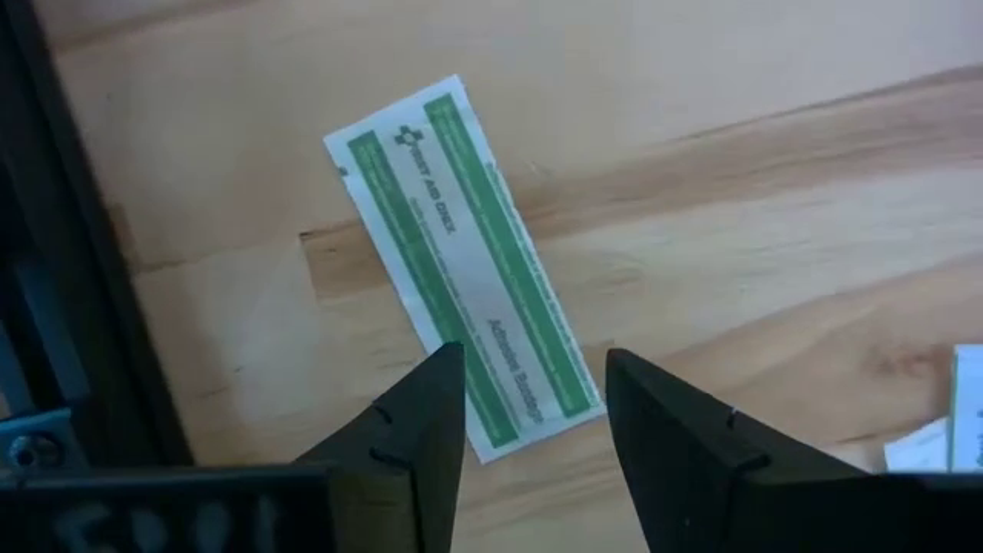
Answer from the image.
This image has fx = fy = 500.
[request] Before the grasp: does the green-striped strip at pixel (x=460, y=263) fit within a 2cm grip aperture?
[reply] no
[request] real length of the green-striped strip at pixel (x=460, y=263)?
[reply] It's about 90mm long.
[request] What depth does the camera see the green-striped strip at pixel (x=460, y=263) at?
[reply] That's 121mm.
